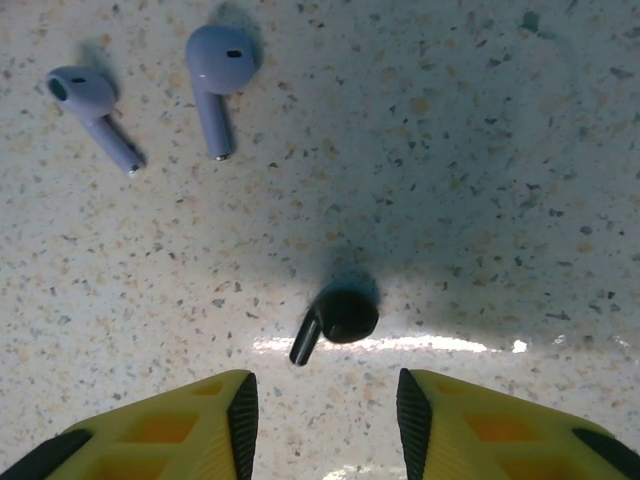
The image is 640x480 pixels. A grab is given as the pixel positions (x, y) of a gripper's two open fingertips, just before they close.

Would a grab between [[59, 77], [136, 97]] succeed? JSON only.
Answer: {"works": true}

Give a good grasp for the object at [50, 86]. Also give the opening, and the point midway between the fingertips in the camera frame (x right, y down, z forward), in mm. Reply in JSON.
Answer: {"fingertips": [[80, 28], [120, 206]], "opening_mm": 50, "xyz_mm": [-64, -35, 113]}

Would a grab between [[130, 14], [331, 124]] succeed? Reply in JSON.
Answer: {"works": true}

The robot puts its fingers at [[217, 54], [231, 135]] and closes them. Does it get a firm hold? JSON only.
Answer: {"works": false, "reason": "too_narrow"}

